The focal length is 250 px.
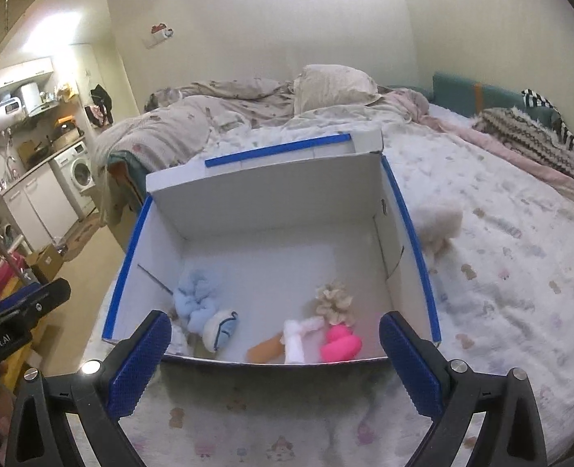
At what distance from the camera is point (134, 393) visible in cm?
6.1

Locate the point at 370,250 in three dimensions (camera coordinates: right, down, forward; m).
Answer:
(0.119, 0.023, 0.347)

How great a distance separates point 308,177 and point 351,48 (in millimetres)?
1646

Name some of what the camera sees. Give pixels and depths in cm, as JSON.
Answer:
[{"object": "cream scrunchie", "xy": [332, 300], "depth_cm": 30.0}, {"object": "light blue scrunchie", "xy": [197, 292], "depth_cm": 32.0}, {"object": "pink duck toy", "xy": [340, 343], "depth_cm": 24.6}, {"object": "blue-white plush", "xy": [220, 329], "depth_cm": 27.4}]

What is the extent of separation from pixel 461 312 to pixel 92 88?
391.2 centimetres

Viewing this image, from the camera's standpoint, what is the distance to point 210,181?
1.070 ft

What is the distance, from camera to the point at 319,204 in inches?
14.15

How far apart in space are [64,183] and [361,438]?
3.146 meters

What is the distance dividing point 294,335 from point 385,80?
1.868 metres

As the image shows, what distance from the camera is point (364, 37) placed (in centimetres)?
130.0

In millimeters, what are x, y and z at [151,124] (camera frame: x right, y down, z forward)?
(-443, -367, 689)

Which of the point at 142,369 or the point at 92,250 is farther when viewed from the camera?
the point at 92,250

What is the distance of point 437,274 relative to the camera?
32.3 cm

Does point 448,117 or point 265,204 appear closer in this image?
point 265,204

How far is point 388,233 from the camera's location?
31.7 centimetres

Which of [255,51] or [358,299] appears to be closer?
[358,299]

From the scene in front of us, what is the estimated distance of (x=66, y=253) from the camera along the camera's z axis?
1672 millimetres

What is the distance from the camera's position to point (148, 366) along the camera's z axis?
76 mm
